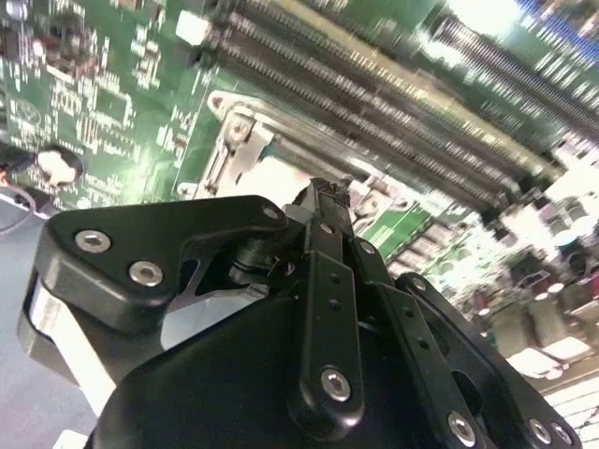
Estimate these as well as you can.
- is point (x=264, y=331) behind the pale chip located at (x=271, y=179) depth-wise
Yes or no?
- no
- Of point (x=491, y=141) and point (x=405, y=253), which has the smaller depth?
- point (x=491, y=141)
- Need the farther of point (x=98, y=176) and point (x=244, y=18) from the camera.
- point (x=98, y=176)
